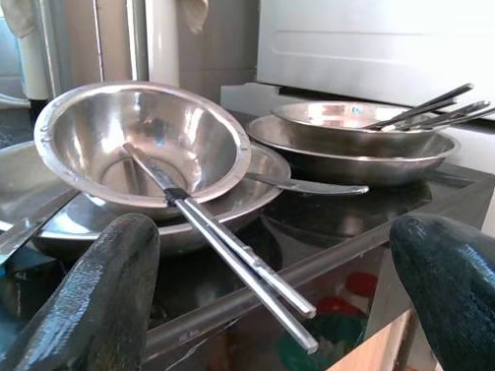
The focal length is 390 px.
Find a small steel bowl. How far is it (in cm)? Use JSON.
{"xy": [195, 140], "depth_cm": 27.2}
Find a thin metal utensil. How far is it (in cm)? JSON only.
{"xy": [231, 250], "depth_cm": 15.0}
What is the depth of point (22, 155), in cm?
26.3
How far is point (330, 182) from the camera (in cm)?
31.1
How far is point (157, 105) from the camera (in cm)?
26.8
